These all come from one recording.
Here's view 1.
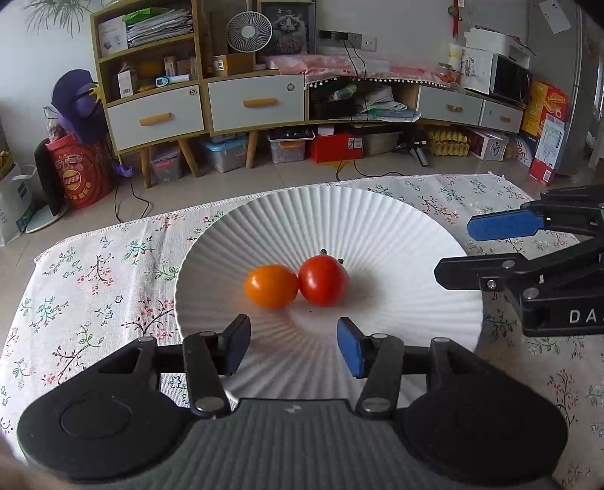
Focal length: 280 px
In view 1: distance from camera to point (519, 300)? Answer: 3.1 inches
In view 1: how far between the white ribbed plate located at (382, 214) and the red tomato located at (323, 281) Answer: 3.8 inches
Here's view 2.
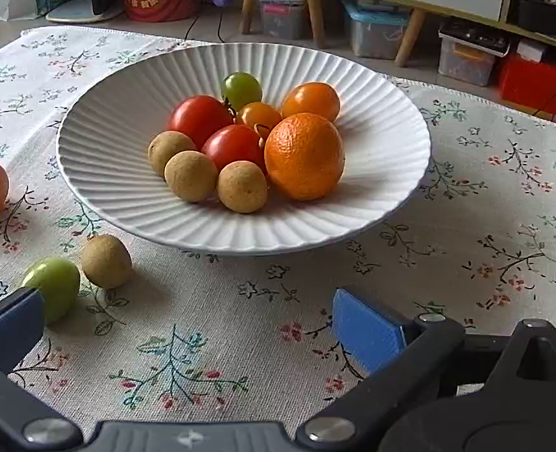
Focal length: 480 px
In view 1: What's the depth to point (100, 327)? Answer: 7.6 inches
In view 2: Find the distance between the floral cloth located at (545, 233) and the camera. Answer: 10.7 inches
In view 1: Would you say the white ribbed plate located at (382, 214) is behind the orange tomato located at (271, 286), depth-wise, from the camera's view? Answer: Yes
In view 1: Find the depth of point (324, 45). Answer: 40.0 inches
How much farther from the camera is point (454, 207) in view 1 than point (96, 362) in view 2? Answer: 5.0 inches
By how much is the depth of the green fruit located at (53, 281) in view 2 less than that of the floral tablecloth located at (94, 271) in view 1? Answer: 1.9 inches
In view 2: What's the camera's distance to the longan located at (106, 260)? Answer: 8.2 inches
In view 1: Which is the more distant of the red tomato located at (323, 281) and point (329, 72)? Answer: Point (329, 72)
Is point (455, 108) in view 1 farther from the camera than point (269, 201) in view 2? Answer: Yes
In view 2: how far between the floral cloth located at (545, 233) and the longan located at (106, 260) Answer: 10.2 inches
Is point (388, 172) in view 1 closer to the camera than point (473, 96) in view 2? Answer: No
